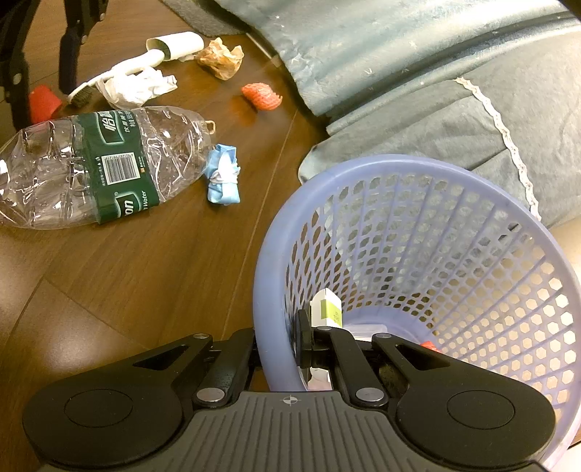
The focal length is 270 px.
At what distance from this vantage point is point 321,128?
0.718m

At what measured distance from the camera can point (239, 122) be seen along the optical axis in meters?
0.348

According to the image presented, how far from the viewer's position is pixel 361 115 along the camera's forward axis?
0.590 meters

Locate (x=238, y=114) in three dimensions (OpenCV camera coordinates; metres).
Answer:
(-0.060, -0.191, 0.356)

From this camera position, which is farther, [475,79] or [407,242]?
[475,79]

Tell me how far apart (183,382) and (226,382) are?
0.012 m

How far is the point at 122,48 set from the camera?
23.1 centimetres

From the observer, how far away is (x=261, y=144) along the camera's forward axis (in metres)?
0.369

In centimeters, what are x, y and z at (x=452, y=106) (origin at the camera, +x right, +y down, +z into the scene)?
(30.7, -24.3, 35.0)

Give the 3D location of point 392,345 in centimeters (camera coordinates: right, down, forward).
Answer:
(3.7, 3.3, 7.7)

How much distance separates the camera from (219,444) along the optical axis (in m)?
0.039

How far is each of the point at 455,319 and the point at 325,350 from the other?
0.221 m

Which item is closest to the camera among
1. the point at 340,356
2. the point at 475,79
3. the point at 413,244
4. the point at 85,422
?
the point at 85,422

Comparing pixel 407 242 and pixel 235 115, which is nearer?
pixel 407 242

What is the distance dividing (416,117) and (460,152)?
116 millimetres

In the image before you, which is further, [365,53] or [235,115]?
[365,53]

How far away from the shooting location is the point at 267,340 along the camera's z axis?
0.084 meters

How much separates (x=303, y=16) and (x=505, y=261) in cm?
72.1

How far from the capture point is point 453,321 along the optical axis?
224 millimetres

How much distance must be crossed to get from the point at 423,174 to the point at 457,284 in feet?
0.406

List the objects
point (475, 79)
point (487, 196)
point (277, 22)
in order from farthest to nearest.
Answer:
point (277, 22) > point (475, 79) > point (487, 196)

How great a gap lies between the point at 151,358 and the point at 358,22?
0.802 m

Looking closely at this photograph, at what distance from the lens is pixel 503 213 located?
157 millimetres
